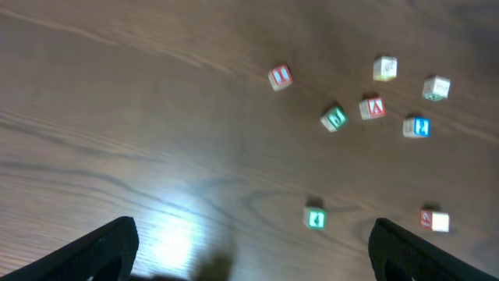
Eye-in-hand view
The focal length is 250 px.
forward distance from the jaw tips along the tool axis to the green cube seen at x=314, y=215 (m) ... 0.259
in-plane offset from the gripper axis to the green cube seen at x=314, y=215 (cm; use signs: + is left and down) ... (-10.7, 23.0)
